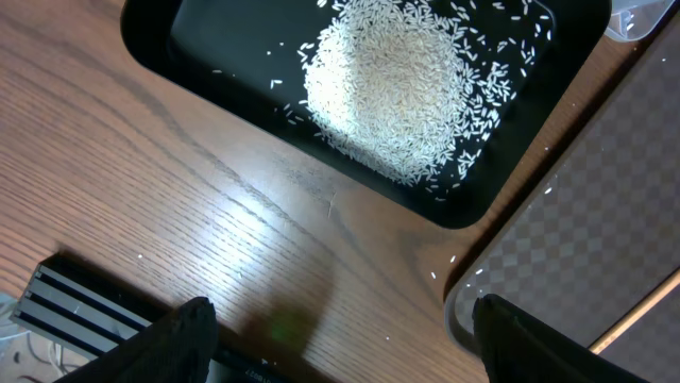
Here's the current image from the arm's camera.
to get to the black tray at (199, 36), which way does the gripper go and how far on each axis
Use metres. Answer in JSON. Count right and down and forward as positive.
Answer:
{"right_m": -0.103, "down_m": -0.064, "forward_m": 0.202}
